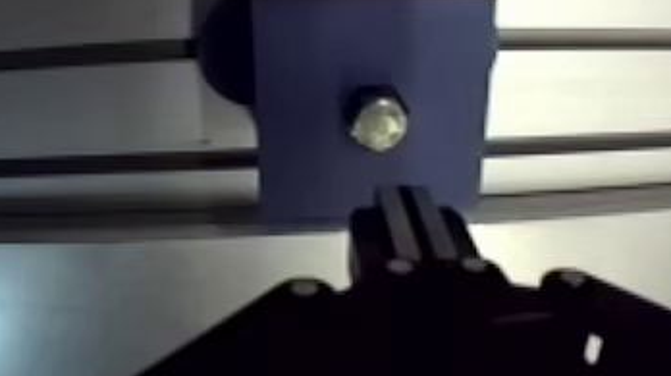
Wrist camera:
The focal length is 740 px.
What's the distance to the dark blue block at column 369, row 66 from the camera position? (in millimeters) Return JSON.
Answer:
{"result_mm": 223}
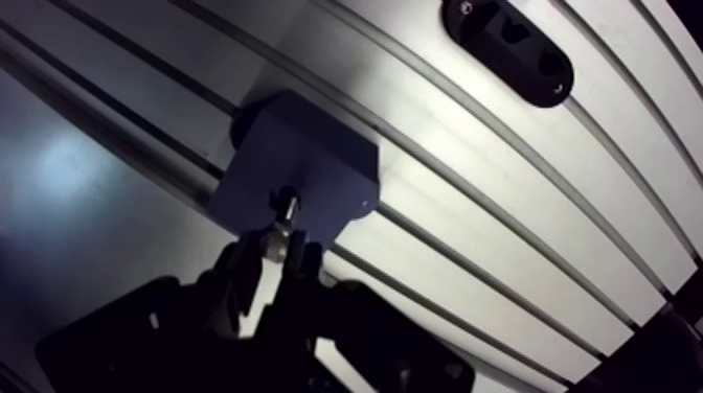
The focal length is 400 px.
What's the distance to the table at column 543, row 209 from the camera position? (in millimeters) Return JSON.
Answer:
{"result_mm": 286}
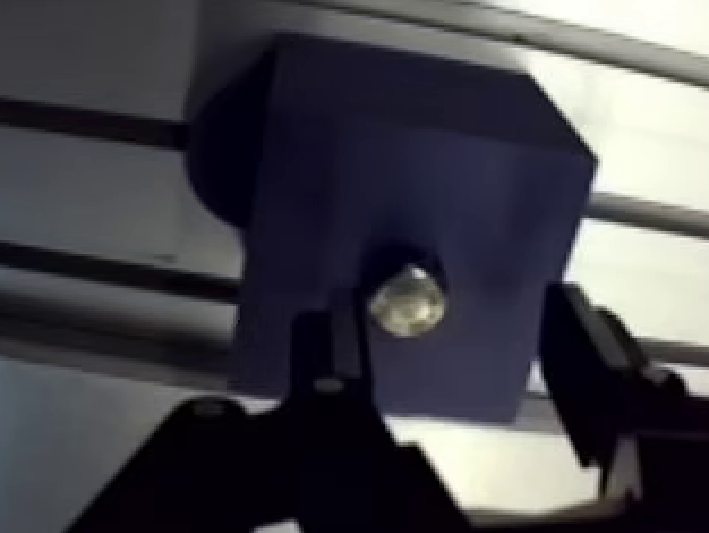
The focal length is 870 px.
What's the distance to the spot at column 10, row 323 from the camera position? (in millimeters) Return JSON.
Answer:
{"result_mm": 282}
